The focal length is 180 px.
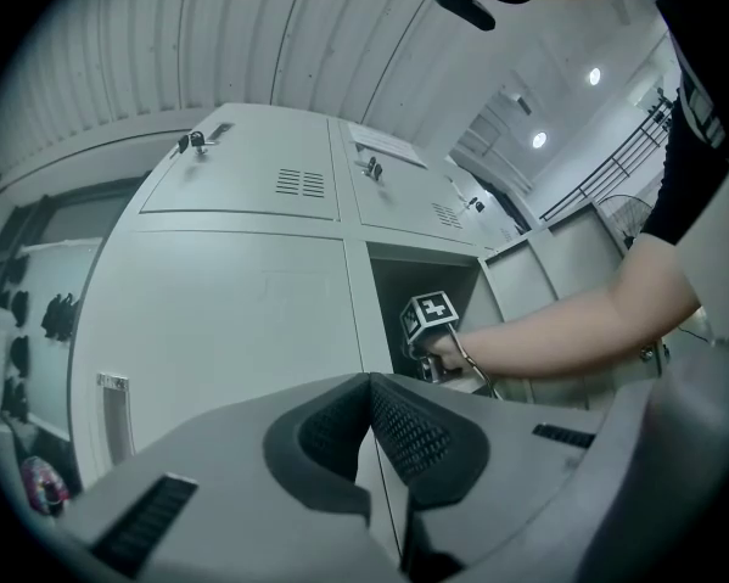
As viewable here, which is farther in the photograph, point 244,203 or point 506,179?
point 506,179

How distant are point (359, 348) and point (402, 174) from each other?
1.252 feet

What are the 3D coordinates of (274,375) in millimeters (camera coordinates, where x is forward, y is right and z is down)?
(134, -73, 68)

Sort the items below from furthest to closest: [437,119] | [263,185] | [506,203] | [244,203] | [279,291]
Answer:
[506,203]
[437,119]
[263,185]
[244,203]
[279,291]

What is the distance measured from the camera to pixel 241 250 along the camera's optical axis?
165 mm

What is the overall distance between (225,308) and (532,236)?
45.4cm

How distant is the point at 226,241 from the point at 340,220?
137 millimetres

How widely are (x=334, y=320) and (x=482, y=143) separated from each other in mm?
5670

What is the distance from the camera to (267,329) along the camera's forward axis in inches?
5.77

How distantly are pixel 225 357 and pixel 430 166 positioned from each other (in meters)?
0.63

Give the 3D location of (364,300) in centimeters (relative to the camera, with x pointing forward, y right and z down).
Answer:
(19.3, 0.0, 0.9)

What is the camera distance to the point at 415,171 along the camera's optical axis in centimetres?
40.6

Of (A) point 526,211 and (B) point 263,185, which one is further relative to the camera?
(A) point 526,211

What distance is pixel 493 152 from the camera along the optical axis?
11.416ft

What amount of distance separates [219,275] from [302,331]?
0.313ft

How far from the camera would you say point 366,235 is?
23.5 centimetres

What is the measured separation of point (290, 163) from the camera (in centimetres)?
24.7

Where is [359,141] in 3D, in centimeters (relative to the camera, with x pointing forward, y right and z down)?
(36.7, -1.4, -36.0)

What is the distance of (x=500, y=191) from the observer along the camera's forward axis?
14.748 feet

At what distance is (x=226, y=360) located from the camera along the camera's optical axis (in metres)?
0.12

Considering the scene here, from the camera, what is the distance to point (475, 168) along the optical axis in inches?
150.43

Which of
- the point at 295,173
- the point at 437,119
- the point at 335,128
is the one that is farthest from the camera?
the point at 437,119

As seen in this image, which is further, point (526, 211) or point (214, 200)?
point (526, 211)
